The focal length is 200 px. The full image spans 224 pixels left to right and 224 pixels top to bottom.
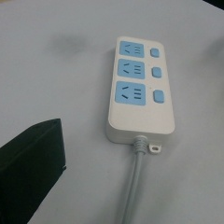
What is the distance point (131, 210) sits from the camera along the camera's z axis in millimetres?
181

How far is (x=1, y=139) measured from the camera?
22.0cm

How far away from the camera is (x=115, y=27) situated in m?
0.368

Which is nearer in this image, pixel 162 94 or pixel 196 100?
pixel 162 94

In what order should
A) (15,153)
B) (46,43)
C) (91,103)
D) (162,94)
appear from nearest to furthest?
(15,153)
(162,94)
(91,103)
(46,43)

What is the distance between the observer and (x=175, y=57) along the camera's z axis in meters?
0.331

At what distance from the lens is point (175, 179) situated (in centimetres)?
20.0

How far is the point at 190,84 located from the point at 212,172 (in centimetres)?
13.8

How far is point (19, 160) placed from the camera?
6.7 cm

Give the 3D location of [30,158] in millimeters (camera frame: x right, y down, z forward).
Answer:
(-26, 15, 71)

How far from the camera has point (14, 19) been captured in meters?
0.352

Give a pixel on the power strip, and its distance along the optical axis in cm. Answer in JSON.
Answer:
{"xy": [140, 91], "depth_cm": 23.3}

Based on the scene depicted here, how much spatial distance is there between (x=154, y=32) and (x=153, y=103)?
0.206 meters

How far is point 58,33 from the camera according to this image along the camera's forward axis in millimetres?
340

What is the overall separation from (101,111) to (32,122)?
0.246ft

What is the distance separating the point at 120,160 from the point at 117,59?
0.432ft

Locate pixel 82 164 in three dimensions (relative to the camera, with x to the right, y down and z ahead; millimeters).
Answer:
(-28, 52, 206)

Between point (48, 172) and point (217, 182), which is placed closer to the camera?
point (48, 172)
